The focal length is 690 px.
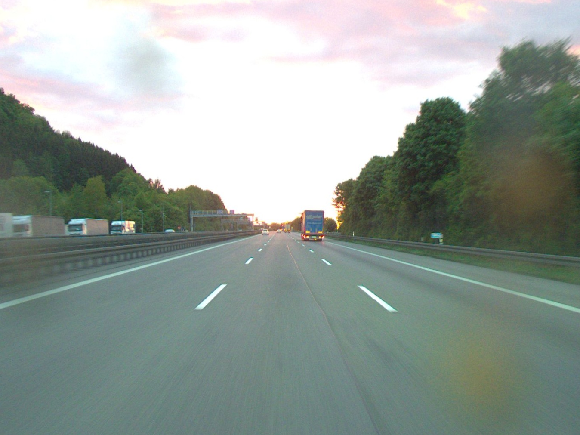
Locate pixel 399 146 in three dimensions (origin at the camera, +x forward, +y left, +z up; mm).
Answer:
(64174, -10118, 6276)

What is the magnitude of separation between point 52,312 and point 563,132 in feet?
89.9

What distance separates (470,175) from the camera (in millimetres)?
50871

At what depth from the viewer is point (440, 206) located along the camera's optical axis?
59.1m

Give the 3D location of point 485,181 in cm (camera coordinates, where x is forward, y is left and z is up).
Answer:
(4824, -1365, 238)

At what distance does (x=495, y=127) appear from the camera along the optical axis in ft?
136

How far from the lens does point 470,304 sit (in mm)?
14812

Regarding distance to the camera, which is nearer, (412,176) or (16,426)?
(16,426)

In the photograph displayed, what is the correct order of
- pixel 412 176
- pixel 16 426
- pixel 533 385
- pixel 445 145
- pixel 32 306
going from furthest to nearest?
pixel 412 176, pixel 445 145, pixel 32 306, pixel 533 385, pixel 16 426

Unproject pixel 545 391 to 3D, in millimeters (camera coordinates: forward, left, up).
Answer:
(6770, -2505, -1630)

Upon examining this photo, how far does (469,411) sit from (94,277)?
17.0m

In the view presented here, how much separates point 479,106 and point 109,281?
30017mm

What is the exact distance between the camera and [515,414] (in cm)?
591

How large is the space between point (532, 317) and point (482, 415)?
7.43m

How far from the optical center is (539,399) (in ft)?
21.1

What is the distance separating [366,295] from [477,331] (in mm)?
6106

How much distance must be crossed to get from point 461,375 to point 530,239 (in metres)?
31.5

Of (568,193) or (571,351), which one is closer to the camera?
(571,351)

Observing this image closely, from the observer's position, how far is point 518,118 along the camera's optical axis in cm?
4000

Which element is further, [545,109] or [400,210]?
[400,210]

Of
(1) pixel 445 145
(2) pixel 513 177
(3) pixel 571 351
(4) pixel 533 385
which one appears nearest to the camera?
(4) pixel 533 385

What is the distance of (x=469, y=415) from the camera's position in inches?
234

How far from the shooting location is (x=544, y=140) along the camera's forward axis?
33.0 meters
